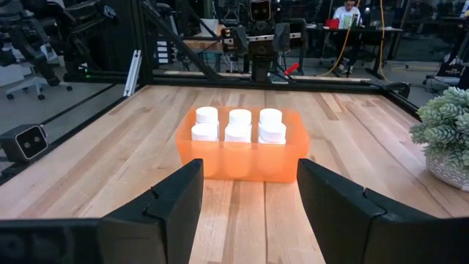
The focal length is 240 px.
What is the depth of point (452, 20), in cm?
365.0
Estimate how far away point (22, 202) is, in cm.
29.7
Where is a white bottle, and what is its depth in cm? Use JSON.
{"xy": [207, 112], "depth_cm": 34.9}
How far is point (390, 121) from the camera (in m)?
0.539
